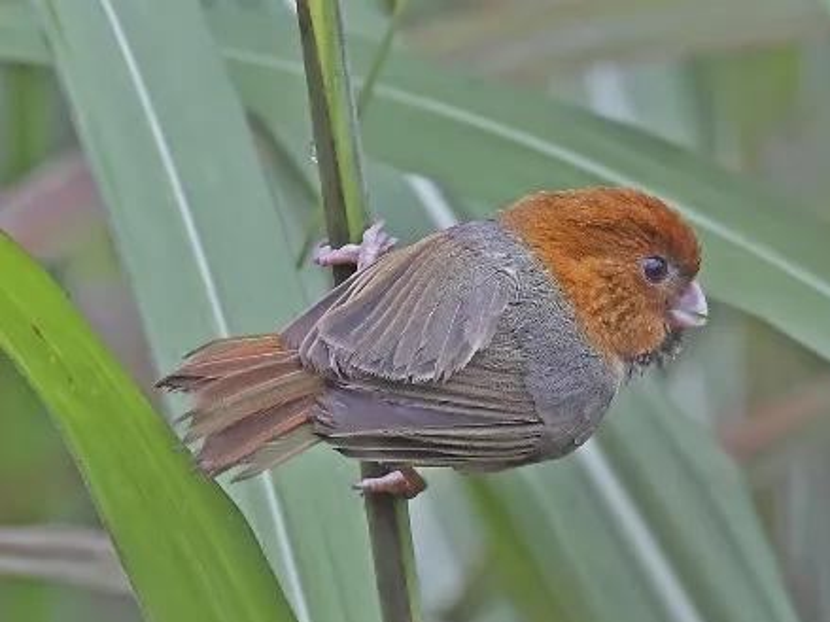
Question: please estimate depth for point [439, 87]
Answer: 45.9cm

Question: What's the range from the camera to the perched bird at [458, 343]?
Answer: 41.8cm

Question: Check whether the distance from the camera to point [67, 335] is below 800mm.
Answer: yes

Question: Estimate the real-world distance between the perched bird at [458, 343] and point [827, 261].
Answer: 7.6cm

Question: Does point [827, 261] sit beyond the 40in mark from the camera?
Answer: no

